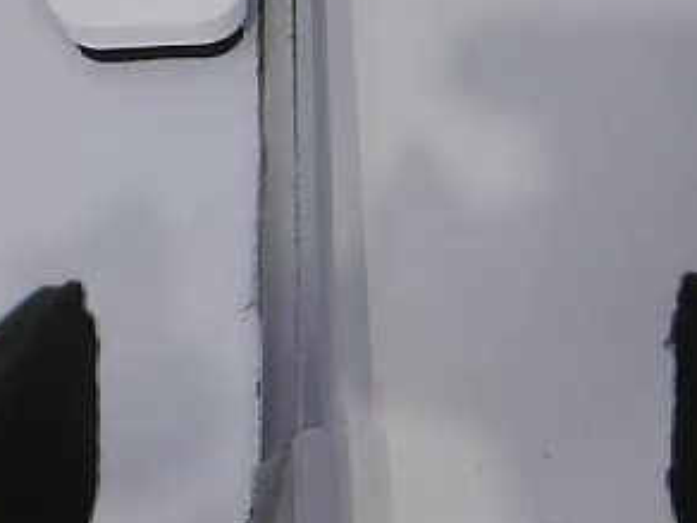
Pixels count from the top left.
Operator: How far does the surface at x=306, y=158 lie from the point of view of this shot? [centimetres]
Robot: 36.1 centimetres
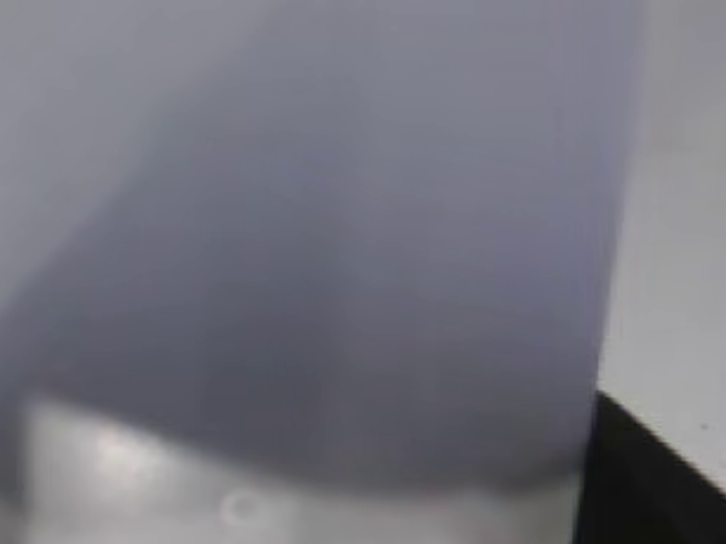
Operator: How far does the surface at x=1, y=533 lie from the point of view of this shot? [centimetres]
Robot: 10.4 centimetres
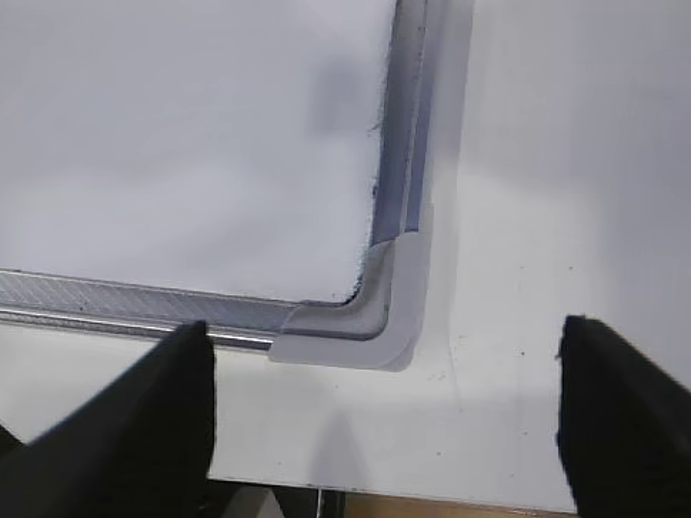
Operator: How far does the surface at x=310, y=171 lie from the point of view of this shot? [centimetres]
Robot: 25.5 centimetres
